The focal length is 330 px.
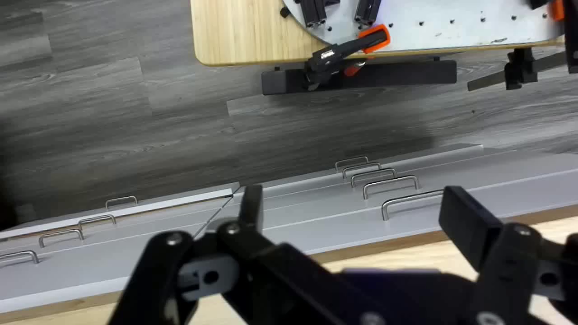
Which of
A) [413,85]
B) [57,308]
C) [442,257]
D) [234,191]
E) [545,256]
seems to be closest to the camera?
[545,256]

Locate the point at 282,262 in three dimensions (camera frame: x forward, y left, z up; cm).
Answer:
(9.1, 0.2, -2.7)

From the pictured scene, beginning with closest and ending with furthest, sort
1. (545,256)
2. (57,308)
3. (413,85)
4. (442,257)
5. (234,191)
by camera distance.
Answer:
1. (545,256)
2. (442,257)
3. (57,308)
4. (234,191)
5. (413,85)

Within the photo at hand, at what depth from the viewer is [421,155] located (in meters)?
1.062

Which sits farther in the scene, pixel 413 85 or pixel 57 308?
pixel 413 85

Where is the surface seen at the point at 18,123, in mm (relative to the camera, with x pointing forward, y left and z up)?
(1282, 1051, 158)

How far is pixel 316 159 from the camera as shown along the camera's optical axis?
125.6cm

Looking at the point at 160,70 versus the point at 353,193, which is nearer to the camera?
the point at 353,193

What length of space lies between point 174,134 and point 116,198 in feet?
1.134

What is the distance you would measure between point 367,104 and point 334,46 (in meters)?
0.851

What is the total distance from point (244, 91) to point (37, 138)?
82.6 cm

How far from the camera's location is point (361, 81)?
1.163 metres

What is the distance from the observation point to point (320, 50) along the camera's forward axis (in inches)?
16.32

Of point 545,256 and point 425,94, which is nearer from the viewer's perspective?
point 545,256

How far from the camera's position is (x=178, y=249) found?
0.335 feet

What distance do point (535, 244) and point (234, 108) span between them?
120.6 centimetres

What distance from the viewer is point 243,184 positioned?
1276 mm

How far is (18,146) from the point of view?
1290 mm

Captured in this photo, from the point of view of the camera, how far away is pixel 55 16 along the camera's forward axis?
1.245 metres

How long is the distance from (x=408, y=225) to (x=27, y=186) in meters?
1.463

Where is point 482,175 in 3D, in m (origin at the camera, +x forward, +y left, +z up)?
(0.653, -0.378, -0.023)

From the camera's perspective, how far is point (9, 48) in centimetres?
126.0

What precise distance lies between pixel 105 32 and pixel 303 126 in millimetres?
823
